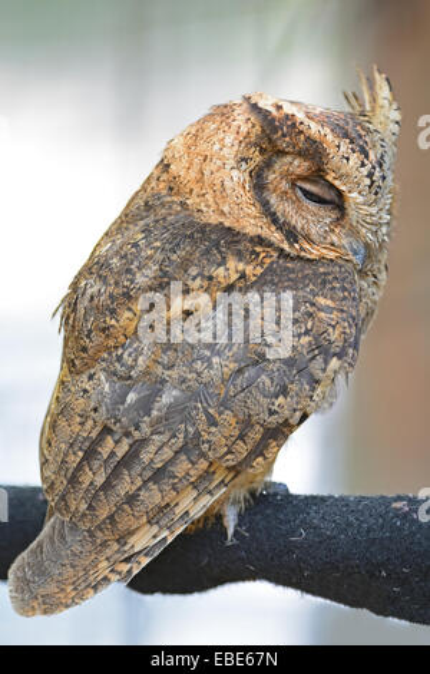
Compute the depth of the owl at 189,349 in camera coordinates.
16.6in.
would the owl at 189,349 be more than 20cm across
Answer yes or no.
No.
